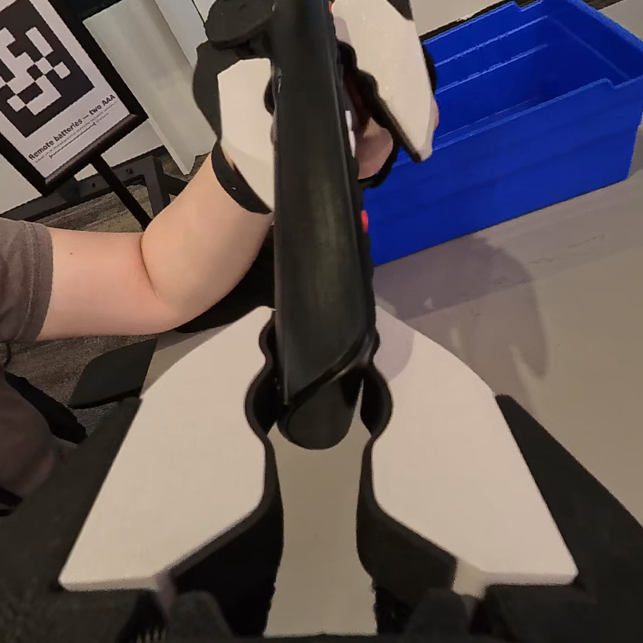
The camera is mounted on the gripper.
Could you check if the blue bin at (528, 139) is closer to the camera than 0.71 meters?
A) No
B) Yes
Answer: B)
If you stretched a string from the blue bin at (528, 139) straight to the point at (258, 378), how long would it be?
A) 0.357 meters
B) 0.757 meters
Answer: A)
Which is farther from the spot the photo was taken from, the point at (265, 354) or the point at (235, 442)?
A) the point at (265, 354)
B) the point at (235, 442)
Answer: A)
closer one? the point at (538, 9) / the point at (258, 378)
A) the point at (258, 378)
B) the point at (538, 9)
Answer: A)
Estimate the camera's range to the point at (394, 237).
A) 0.442 meters
B) 1.802 meters
C) 0.706 meters
D) 1.128 meters
Answer: A)
Which is the more faraway one, the point at (461, 46) or the point at (68, 460)?
A) the point at (461, 46)
B) the point at (68, 460)
Answer: A)
how far between the point at (538, 9) and the point at (461, 46)
A) 0.048 meters
B) 0.076 meters
Answer: B)
Please compute the straight-line distance between the point at (394, 237) and the point at (265, 354).
A) 0.515 meters
B) 0.753 meters
C) 0.352 meters
Answer: C)
